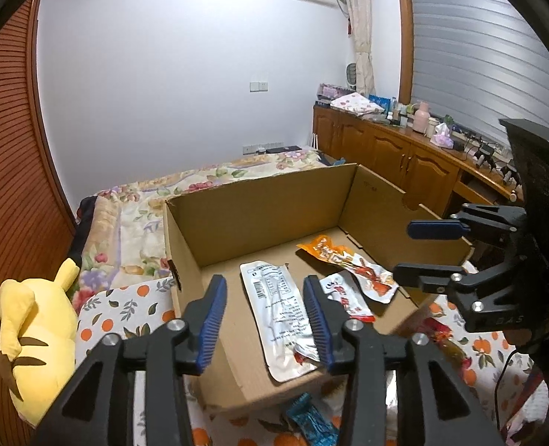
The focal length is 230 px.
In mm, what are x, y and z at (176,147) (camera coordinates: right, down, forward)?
(-836, -653, 1760)

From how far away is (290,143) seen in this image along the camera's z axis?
7.347 ft

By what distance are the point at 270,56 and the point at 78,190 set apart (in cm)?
211.5

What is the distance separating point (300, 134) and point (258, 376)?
7.547 ft

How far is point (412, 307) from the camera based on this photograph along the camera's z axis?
0.882 feet

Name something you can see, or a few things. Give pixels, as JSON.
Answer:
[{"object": "reddish packet", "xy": [450, 344]}]

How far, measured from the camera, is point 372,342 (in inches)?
2.50

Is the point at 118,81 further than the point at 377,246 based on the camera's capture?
Yes

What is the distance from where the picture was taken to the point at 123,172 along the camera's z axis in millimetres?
1638

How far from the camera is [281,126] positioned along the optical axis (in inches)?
81.84

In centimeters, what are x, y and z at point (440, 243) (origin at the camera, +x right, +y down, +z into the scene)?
(21.4, 2.6, 23.7)

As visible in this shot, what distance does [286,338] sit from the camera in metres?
0.23

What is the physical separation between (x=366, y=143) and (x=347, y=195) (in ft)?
4.88

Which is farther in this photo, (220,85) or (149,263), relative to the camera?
(220,85)

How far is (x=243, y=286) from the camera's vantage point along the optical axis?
30.6cm

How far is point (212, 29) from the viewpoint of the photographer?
50.41 inches

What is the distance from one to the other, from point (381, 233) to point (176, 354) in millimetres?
334

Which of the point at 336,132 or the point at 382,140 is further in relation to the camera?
the point at 336,132
